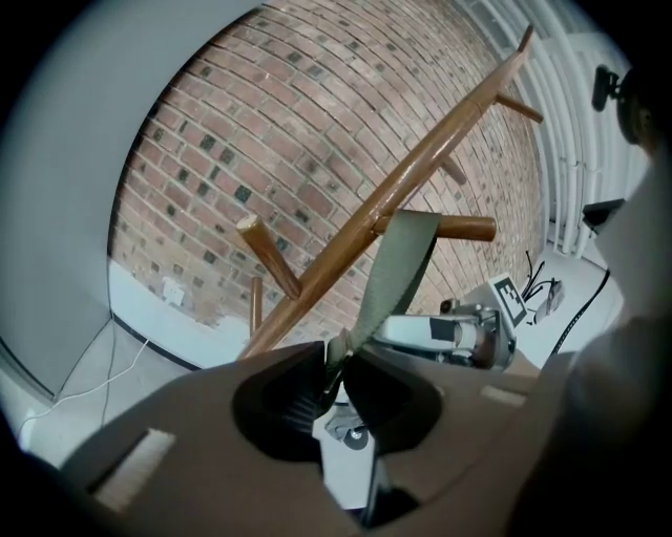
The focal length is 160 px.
Prompt: Which one is deeper in the image, the surface at (314,245) or the surface at (316,192)?
Response: the surface at (314,245)

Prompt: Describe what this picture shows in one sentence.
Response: A wide-angle view from a gripper shows a green strap hanging on a peg of a wooden rack, with a brick wall behind it and white pipes to the side.

Prompt: depth of the peg at (466,226)
[mm]
Response: around 95 mm

Prompt: How far apart, point to point, are the surface at (207,336) and the peg at (466,226)? [mm]
Response: around 892 mm

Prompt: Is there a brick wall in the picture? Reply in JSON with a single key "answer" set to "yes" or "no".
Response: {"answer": "yes"}

Prompt: How far does the surface at (377,121) sit from the surface at (316,192)? [mm]
Response: around 290 mm

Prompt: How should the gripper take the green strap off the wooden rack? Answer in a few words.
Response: Slide it off the peg's free end.

